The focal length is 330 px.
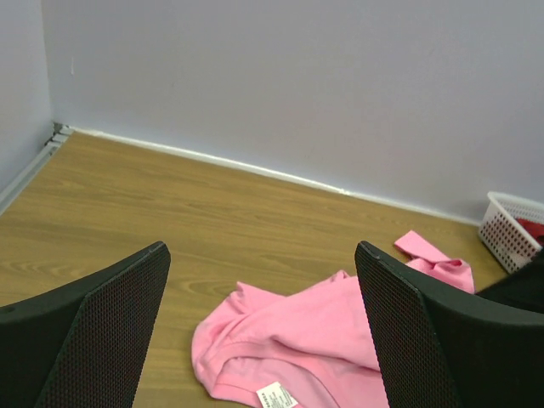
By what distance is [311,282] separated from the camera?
0.518 m

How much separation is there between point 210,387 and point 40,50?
1.920 feet

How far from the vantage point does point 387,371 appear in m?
0.110

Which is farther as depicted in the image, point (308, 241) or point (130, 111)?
point (130, 111)

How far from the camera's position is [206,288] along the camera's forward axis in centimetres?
44.8

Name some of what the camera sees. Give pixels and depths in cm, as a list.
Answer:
- basket (510, 225): 69.4 cm

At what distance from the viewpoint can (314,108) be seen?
657 millimetres

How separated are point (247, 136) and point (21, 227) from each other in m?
0.414

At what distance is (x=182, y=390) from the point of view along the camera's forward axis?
1.123 feet

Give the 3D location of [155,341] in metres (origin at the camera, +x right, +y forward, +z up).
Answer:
(-0.134, 0.373, -0.150)

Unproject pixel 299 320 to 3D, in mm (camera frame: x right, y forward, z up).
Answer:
(33, 434, -147)

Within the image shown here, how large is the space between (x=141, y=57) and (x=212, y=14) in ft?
0.481

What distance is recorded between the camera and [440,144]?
2.374 ft

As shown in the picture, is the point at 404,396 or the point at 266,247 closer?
the point at 404,396

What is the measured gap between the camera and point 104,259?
432 mm

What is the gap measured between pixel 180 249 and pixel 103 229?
111 millimetres

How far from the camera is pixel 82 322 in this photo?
3.29 inches
